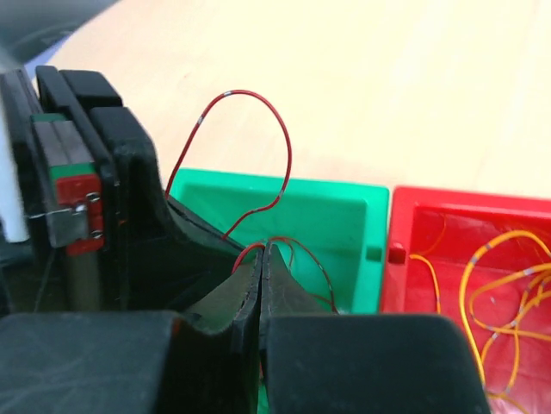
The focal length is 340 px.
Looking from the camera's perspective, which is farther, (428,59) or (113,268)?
(428,59)

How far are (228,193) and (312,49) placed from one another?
8.05 inches

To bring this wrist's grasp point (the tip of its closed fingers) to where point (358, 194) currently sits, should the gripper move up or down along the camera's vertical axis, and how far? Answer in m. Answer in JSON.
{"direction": "up", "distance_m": 0.026}

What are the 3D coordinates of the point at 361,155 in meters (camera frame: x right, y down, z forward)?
(0.064, -0.041, 0.261)

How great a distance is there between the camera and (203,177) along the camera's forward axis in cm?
18.9

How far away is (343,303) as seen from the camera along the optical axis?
0.709 ft

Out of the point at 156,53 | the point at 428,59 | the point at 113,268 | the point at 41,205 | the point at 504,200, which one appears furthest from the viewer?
the point at 156,53

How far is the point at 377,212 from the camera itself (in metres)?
0.16

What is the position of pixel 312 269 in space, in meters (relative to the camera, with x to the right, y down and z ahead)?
(0.024, 0.041, 0.230)

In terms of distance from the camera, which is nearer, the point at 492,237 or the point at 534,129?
the point at 492,237

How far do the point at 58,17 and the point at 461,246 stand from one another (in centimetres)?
57.2

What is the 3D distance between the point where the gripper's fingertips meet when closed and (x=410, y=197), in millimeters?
70

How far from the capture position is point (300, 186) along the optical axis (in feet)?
0.56

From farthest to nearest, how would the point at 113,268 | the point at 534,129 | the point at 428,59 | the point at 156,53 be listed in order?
1. the point at 156,53
2. the point at 428,59
3. the point at 534,129
4. the point at 113,268

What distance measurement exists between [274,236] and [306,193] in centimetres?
7.9

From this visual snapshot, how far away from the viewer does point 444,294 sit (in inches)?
7.90

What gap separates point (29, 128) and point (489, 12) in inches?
13.90

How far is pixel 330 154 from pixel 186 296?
0.17 m

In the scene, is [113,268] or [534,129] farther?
[534,129]

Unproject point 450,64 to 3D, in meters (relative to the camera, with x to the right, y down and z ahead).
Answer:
(0.142, -0.119, 0.276)

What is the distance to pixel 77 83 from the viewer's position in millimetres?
94

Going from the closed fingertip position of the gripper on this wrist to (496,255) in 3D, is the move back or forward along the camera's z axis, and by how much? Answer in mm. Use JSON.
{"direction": "forward", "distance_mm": 31}

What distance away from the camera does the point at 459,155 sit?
0.792ft

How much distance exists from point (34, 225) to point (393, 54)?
306 mm

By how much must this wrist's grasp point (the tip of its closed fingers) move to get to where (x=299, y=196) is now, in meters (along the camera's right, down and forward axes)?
(0.016, -0.026, 0.022)

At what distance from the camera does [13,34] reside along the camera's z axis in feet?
1.41

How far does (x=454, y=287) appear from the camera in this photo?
201 mm
